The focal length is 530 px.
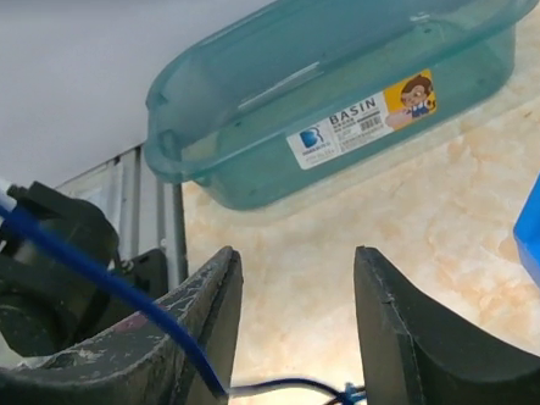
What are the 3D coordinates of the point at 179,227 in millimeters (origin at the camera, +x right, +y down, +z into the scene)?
(-86, 24, 522)

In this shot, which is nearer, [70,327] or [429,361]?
[429,361]

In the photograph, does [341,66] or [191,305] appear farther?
[341,66]

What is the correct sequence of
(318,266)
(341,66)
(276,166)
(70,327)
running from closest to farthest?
(70,327)
(318,266)
(276,166)
(341,66)

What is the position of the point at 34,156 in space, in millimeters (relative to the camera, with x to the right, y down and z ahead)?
(-283, -56, 661)

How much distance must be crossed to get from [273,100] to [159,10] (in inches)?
6.21

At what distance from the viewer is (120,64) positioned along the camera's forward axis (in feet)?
1.990

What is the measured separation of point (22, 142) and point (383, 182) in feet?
1.456

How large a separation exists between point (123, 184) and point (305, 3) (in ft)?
0.953

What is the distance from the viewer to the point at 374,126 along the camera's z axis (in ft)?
1.403

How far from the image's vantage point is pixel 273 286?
0.414m

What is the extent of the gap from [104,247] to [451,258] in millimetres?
234

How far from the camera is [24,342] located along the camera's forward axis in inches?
13.51

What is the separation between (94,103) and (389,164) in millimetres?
367

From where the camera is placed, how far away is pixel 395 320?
91mm

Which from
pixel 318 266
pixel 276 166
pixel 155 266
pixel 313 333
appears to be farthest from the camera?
pixel 155 266

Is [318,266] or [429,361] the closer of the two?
[429,361]

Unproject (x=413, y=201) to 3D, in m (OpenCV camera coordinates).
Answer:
(0.113, -0.001, 0.406)

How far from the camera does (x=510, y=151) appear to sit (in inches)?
15.59

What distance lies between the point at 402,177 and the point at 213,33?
29.6cm

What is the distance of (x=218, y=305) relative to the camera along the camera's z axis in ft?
0.348

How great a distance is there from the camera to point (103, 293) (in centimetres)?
36.6

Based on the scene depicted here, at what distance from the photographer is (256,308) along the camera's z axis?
0.407 meters
